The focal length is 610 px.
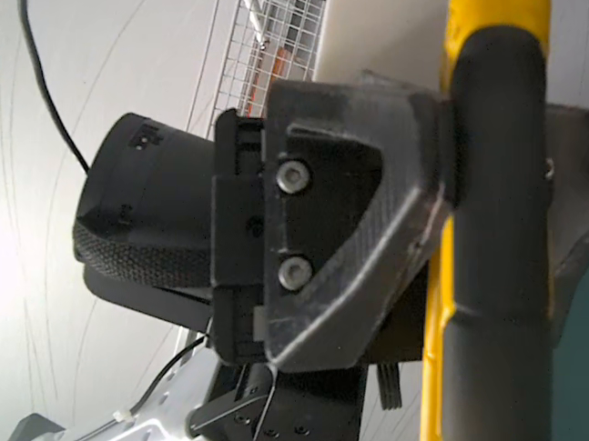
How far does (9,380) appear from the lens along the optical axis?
788mm

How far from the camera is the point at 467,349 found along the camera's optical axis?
76 mm

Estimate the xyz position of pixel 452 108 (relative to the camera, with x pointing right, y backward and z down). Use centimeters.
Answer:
(2.3, -8.5, -1.5)

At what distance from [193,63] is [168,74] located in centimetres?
2.6

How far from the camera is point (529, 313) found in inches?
2.93

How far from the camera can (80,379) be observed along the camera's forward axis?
0.775 m

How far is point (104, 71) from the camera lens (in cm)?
66.2

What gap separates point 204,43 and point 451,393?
0.603 m

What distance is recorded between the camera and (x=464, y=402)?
75 mm

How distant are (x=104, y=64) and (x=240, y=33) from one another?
132 millimetres

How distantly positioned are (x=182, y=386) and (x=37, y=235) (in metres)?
0.452

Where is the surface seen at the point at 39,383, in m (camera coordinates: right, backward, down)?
(-0.263, -0.784, 0.170)

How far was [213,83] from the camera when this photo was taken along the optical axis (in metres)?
0.651

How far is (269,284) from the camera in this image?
15.8cm

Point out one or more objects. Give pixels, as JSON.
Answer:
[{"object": "black handle", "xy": [498, 273]}]
